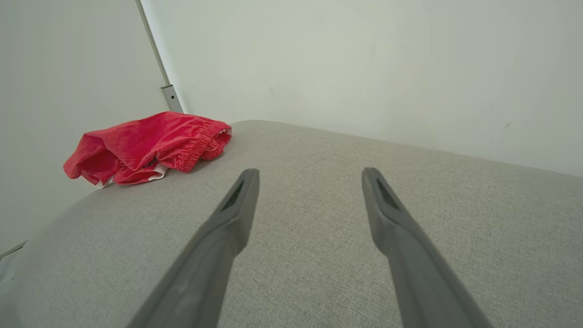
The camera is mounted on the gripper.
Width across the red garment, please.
4.0 inches
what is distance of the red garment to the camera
16.1 inches
